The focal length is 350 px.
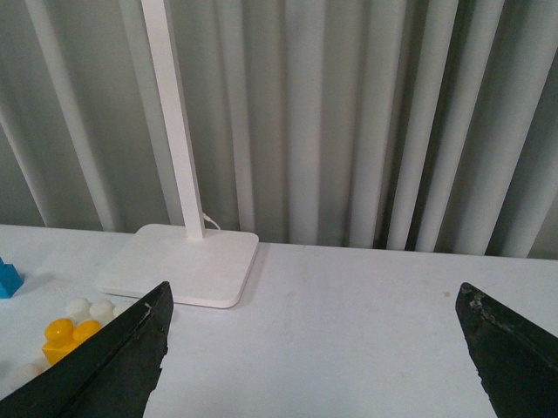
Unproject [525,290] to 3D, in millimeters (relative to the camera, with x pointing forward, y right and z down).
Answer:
(507, 362, 114)

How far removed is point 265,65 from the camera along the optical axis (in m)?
0.525

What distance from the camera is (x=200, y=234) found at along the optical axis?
0.580 metres

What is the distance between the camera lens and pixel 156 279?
0.501 m

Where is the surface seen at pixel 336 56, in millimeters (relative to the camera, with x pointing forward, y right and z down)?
(498, 83, -227)

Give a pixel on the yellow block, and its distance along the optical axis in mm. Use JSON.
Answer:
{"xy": [69, 335], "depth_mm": 404}

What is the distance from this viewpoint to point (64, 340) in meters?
0.397

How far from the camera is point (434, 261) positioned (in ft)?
1.868

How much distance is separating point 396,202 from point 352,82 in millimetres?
206

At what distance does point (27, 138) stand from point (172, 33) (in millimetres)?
396

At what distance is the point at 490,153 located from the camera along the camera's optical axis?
504 millimetres

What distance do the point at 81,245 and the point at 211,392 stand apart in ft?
1.292

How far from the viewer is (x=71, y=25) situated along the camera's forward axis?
526mm

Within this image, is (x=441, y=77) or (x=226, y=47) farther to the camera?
(x=226, y=47)

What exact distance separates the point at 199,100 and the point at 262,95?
10.9 centimetres

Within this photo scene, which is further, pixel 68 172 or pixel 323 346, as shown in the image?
pixel 68 172

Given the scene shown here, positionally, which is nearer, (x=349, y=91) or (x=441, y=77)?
(x=441, y=77)

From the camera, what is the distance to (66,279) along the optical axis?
53.0 cm
